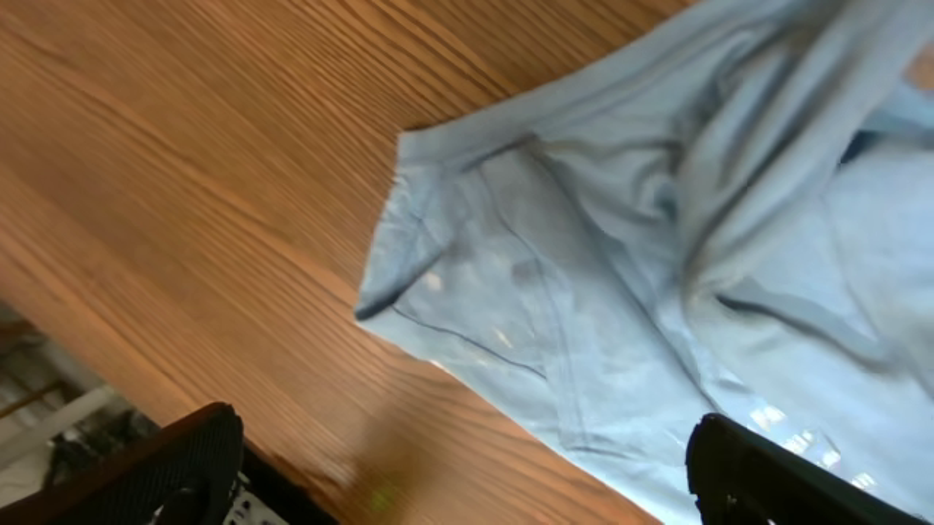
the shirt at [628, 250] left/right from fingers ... right 8.1 centimeters
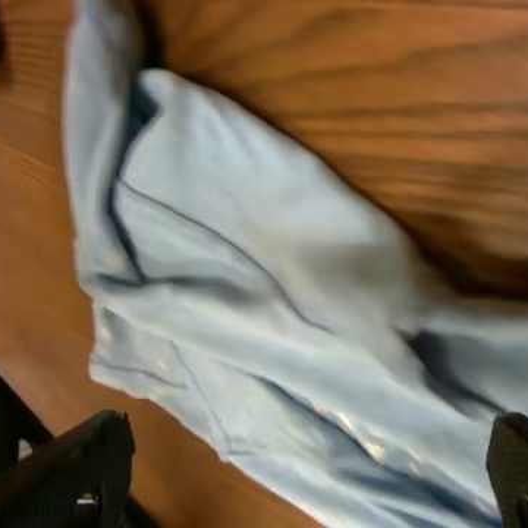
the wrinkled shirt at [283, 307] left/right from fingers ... left 1.2 centimeters
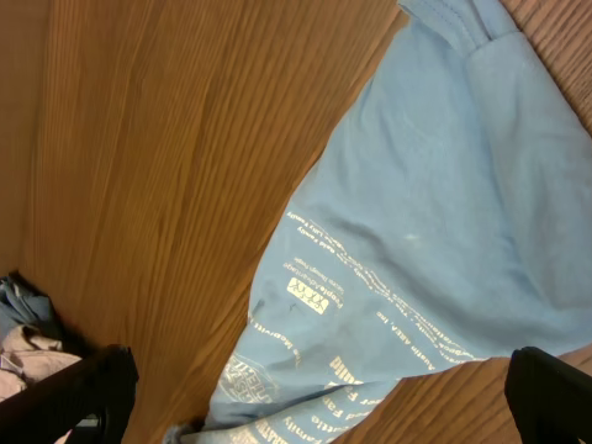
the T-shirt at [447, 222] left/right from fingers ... right 8.6 centimeters
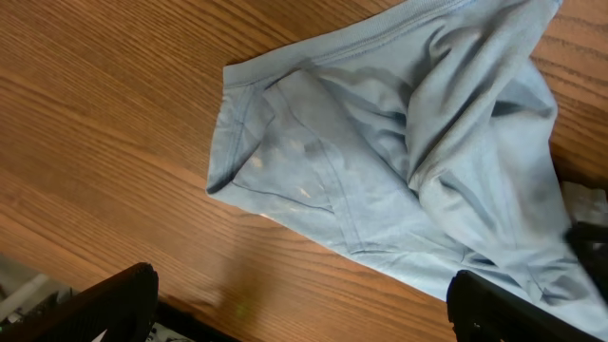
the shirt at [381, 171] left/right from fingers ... right 6.7 centimeters
